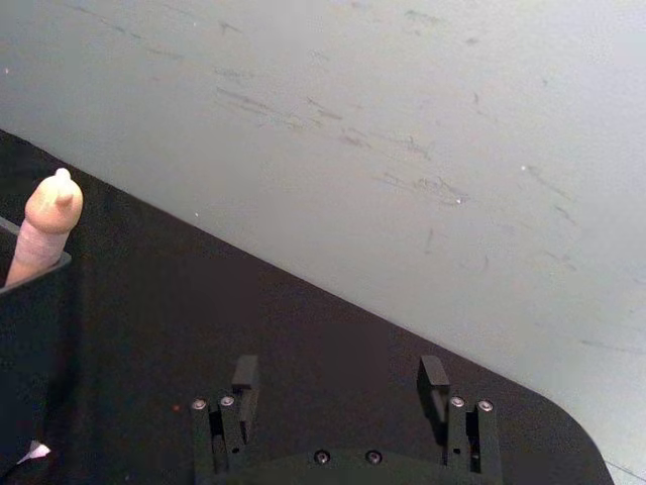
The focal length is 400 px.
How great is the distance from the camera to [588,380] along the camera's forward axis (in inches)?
16.22

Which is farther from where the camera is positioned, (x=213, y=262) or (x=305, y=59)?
(x=213, y=262)

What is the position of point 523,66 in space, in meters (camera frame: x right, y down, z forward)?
(0.169, -0.148, 0.330)

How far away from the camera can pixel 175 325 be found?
0.329m

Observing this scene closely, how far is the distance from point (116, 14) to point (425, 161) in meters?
0.357

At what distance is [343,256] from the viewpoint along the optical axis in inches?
17.36

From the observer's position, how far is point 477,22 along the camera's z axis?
328mm

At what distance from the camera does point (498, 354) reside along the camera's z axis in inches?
16.96

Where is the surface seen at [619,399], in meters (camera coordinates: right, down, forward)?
(0.310, 0.163, 0.410)

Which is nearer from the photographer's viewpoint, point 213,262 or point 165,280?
point 165,280

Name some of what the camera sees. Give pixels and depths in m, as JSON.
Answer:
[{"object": "holder", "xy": [31, 354], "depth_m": 0.171}]

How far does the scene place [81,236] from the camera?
379 mm

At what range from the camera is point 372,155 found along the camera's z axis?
0.393 metres

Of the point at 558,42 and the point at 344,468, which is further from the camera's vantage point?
the point at 558,42

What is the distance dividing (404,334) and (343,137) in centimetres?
21.4

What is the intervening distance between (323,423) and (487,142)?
279 mm

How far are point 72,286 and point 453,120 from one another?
0.360 meters

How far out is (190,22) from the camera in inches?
15.64
